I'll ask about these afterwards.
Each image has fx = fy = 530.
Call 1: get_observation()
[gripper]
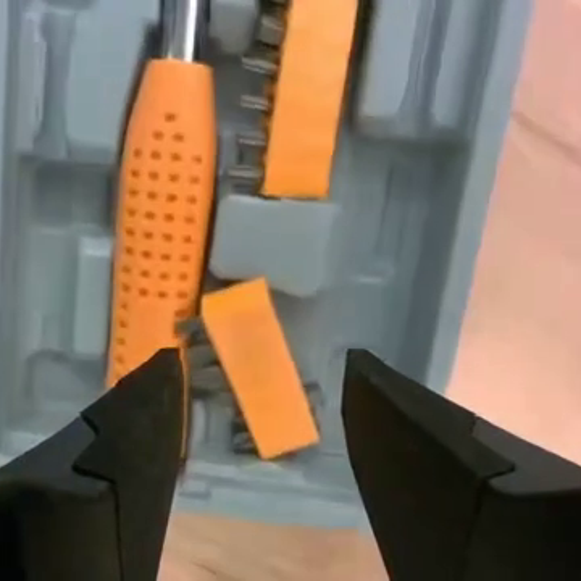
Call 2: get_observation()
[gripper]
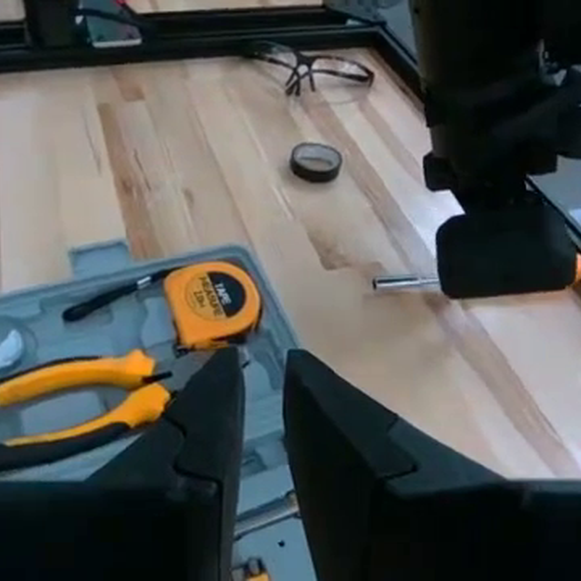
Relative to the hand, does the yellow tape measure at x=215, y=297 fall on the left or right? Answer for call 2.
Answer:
left
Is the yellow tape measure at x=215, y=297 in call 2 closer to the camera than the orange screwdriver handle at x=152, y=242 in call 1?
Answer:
no
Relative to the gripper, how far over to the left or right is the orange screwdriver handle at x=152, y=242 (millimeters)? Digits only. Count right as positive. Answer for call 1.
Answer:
-29
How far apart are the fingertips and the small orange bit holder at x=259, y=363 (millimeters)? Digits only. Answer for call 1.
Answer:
25
